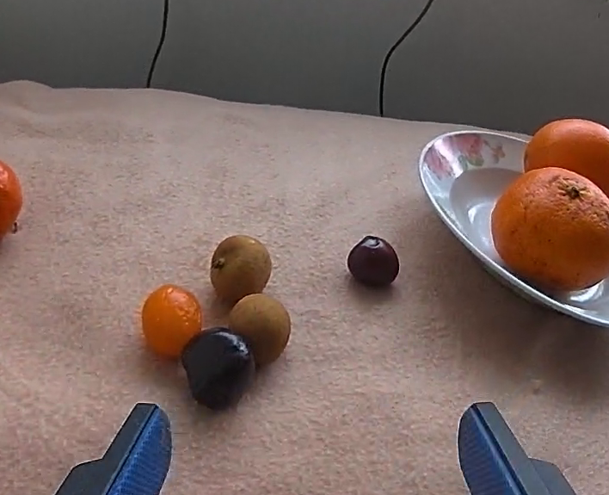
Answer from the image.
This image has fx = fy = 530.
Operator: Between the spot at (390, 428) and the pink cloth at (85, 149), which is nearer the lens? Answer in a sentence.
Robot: From the camera's viewpoint, the closer of the pink cloth at (85, 149) and the spot at (390, 428) is the spot at (390, 428).
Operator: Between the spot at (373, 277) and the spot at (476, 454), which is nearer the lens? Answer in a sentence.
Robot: From the camera's viewpoint, the closer of the spot at (476, 454) and the spot at (373, 277) is the spot at (476, 454).
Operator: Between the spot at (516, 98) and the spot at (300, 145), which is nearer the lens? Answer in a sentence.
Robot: From the camera's viewpoint, the closer of the spot at (300, 145) and the spot at (516, 98) is the spot at (300, 145).
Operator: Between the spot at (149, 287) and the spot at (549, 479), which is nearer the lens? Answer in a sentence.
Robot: From the camera's viewpoint, the closer of the spot at (549, 479) and the spot at (149, 287) is the spot at (549, 479).
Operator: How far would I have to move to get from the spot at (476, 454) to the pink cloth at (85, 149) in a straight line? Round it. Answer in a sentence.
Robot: Measured point to point, the spot at (476, 454) and the pink cloth at (85, 149) are 0.28 meters apart.
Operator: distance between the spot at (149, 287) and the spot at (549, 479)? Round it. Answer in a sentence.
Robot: Going straight from the spot at (149, 287) to the spot at (549, 479) covers 0.18 meters.
